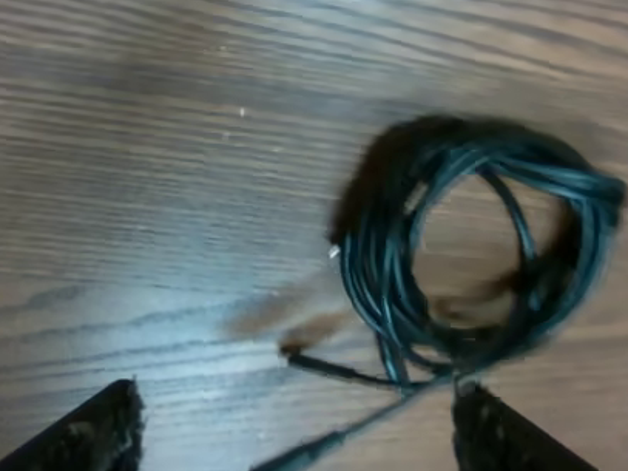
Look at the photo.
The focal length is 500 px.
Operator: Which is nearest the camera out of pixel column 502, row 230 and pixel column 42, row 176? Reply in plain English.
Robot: Pixel column 42, row 176 is nearer the lens.
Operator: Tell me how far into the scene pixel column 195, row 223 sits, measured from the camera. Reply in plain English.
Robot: 20.3 centimetres or so.
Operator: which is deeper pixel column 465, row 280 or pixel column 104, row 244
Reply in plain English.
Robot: Pixel column 465, row 280 is the farther one.
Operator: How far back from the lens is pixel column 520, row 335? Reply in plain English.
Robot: The depth is 22.8 centimetres.
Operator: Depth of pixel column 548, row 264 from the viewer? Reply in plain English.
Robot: Maybe 23.6 centimetres.
